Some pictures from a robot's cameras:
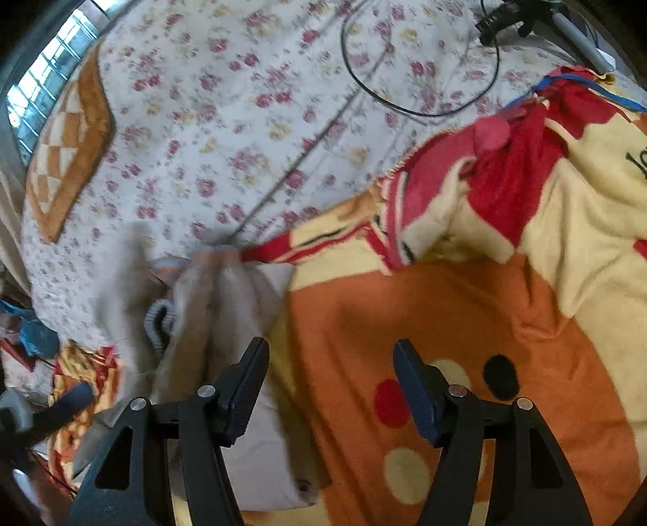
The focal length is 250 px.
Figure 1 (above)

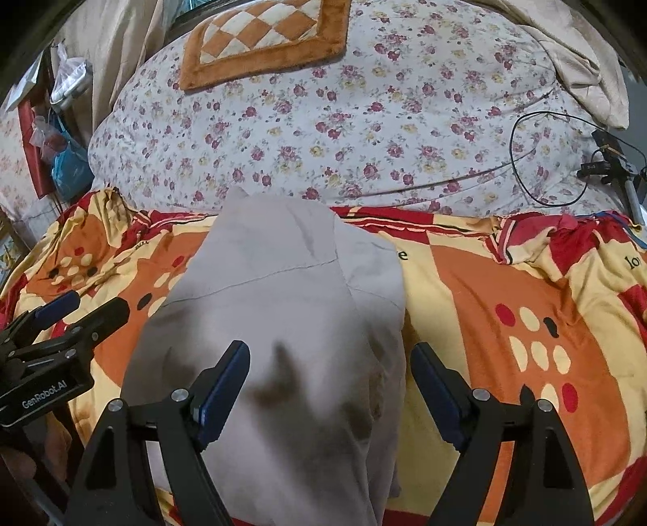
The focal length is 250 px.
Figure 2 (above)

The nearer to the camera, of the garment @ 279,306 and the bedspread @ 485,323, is the garment.
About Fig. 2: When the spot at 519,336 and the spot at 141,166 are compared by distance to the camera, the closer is the spot at 519,336.
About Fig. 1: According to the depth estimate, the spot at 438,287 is 0.186 meters from the camera.
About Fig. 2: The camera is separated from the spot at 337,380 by 0.119 meters.
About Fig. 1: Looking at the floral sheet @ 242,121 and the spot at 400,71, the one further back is the floral sheet @ 242,121.
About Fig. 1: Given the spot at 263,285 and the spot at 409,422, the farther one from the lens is the spot at 263,285.
